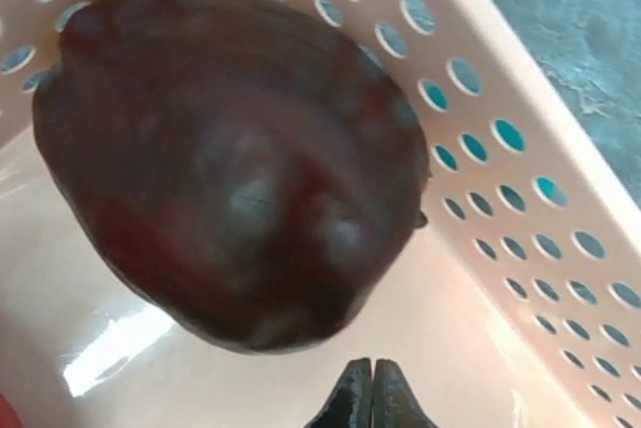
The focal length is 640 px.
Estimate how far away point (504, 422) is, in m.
0.21
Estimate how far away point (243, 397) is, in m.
0.19
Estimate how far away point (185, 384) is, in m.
0.18
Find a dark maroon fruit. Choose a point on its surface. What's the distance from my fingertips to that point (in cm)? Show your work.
Where the fingertips would meet: pixel (373, 376), depth ≈ 14.9 cm
Dark maroon fruit: pixel (230, 135), depth ≈ 10.9 cm
Forward = object depth − fingertip depth = 10.9 − 14.9 = -4.0 cm
Right of the fingertips ≈ -2.4 cm
Down from the fingertips ≈ -4.6 cm
Total distance = √(forward² + right² + down²) = √((-4.0)² + (-2.4)² + (-4.6)²) = 6.6 cm
